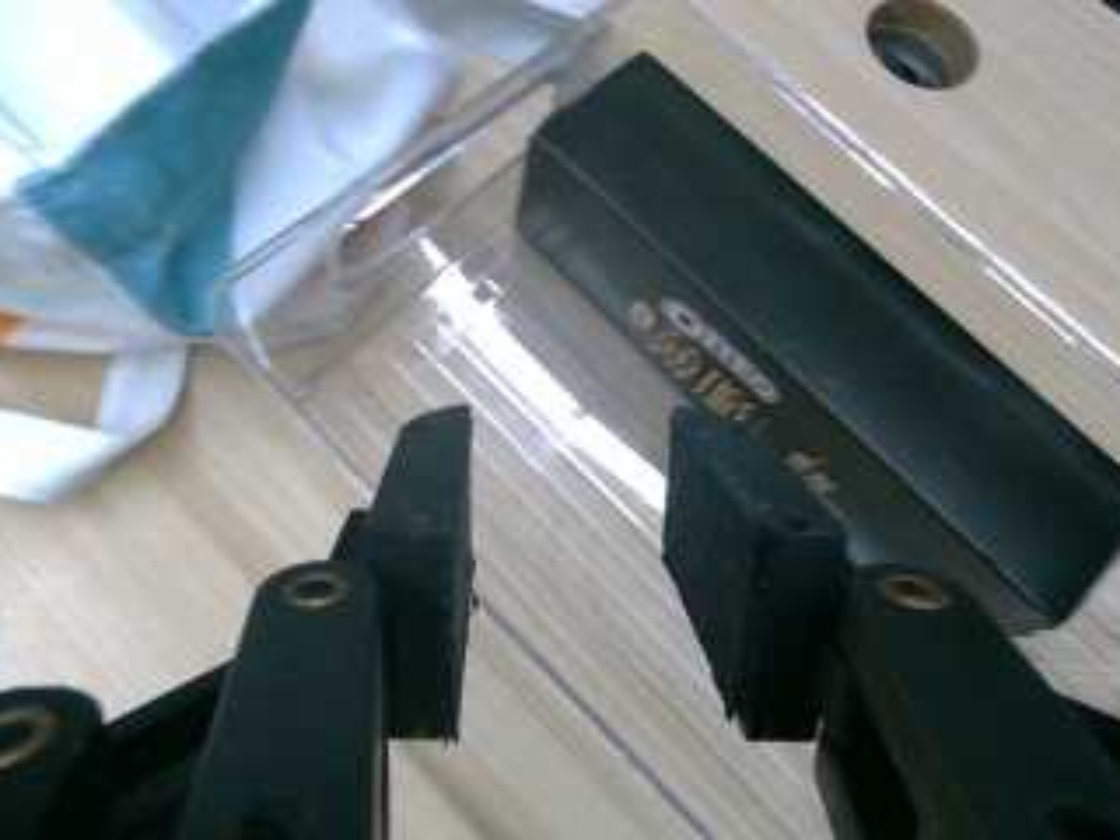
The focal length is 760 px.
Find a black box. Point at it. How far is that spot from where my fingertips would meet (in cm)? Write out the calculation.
Where the fingertips would meet: pixel (566, 463), depth ≈ 11.2 cm
Black box: pixel (792, 334), depth ≈ 20.0 cm
Ahead = object depth - fingertip depth = 20.0 - 11.2 = 8.8 cm
Right of the fingertips ≈ 6.7 cm
Down from the fingertips ≈ -2.9 cm
Total distance = sqrt(ahead^2 + right^2 + down^2) = sqrt(8.8^2 + 6.7^2 + (-2.9)^2) = 11.4 cm
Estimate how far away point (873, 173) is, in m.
0.294
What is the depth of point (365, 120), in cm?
21.3
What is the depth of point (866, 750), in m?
0.067
